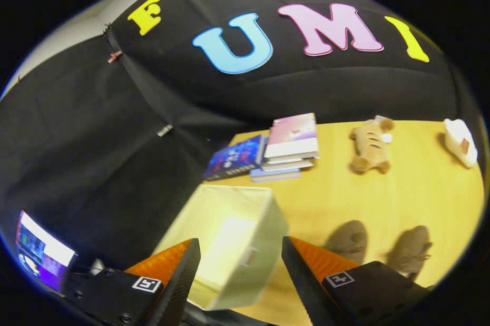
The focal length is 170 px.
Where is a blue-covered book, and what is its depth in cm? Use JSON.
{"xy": [237, 158], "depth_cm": 63.9}
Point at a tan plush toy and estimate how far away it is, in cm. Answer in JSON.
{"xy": [370, 136], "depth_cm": 41.3}
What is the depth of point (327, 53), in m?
0.45
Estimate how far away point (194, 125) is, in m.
1.03
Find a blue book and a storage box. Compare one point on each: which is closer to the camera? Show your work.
Blue book: pixel (260, 175), depth ≈ 56.2 cm
Storage box: pixel (229, 216), depth ≈ 48.4 cm
Depths: 48.4 < 56.2
Answer: storage box
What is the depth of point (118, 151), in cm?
76.3
